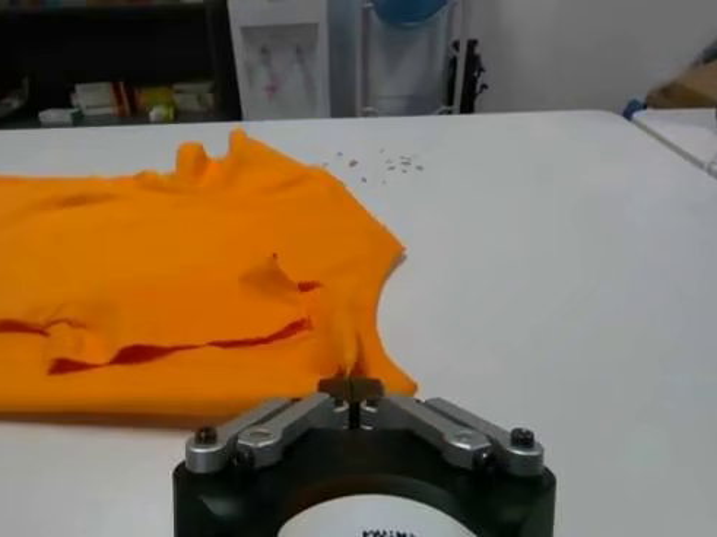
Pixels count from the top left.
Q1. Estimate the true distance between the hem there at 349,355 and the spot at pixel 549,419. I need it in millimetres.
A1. 106

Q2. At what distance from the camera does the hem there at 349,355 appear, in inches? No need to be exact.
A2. 11

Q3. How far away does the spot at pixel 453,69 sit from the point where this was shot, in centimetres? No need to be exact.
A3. 180

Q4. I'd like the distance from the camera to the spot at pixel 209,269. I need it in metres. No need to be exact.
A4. 0.34

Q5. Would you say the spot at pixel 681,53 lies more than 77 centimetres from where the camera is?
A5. yep

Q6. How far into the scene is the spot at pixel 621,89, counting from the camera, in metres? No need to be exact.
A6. 1.96

